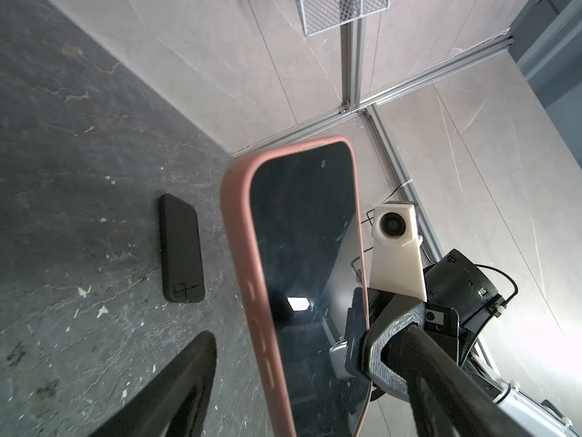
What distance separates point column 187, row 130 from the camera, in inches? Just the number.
21.4
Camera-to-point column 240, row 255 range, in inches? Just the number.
2.8
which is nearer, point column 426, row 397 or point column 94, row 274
point column 426, row 397
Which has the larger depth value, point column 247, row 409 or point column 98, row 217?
point column 247, row 409
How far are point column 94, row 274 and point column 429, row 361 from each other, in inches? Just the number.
11.5
